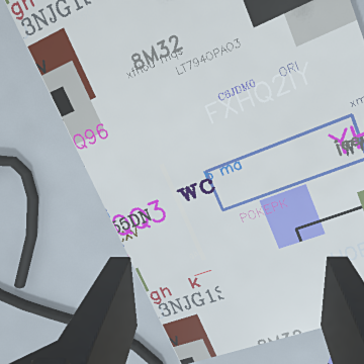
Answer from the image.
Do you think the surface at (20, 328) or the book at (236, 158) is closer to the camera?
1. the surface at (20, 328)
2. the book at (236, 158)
2

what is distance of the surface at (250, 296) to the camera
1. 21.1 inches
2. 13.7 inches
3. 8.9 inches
3

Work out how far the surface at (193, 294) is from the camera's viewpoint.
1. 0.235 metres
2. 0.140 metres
1

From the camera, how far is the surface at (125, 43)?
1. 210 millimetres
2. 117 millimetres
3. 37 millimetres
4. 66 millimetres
1

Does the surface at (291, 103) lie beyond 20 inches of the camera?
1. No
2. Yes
1

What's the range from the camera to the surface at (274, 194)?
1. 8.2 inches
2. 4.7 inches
1

